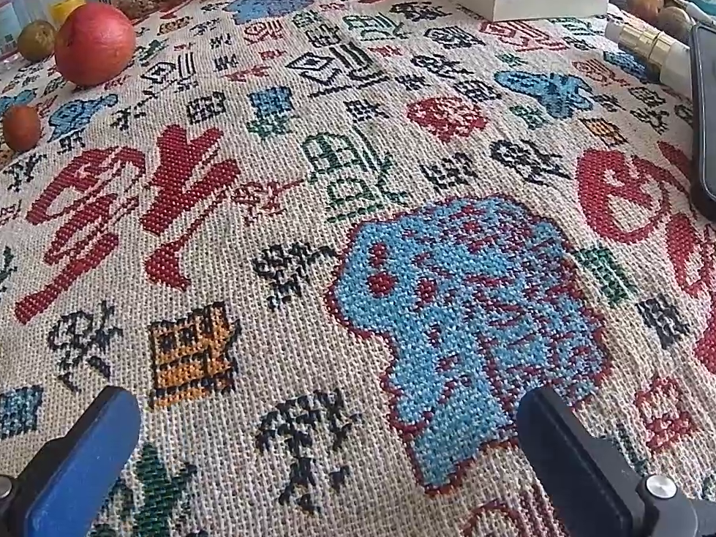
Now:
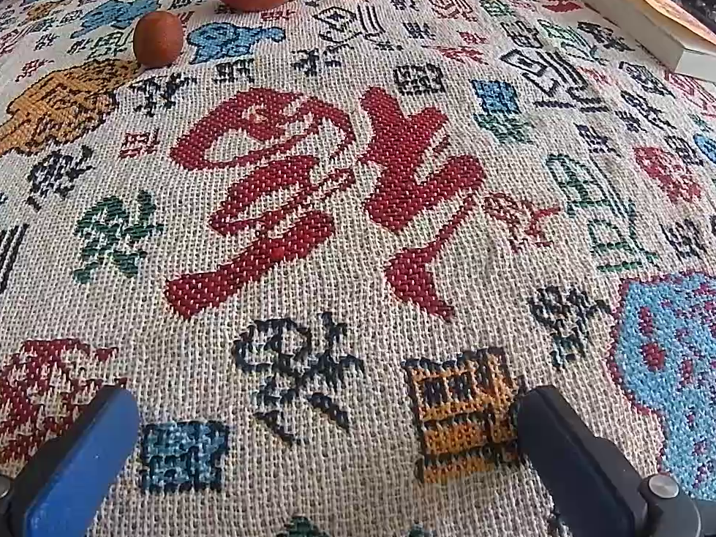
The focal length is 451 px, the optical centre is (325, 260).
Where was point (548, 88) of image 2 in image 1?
[326, 79]
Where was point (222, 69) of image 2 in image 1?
[63, 142]
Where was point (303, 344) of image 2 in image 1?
[88, 326]
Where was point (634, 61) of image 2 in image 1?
[446, 24]
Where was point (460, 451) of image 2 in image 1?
[182, 383]
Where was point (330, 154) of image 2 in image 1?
[125, 188]
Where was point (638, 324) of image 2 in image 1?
[368, 259]
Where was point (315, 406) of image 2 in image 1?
[91, 365]
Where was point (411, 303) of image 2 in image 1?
[160, 283]
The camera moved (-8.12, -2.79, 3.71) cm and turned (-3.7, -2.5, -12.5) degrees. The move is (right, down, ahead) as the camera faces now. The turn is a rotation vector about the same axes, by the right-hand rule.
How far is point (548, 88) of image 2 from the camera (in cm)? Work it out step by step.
In image 1: (326, 79)
Lens distortion: too large to triangulate
Depth ≈ 20.5 cm
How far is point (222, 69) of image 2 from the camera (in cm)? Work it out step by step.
In image 1: (63, 142)
Lens distortion: too large to triangulate
Depth ≈ 20.4 cm
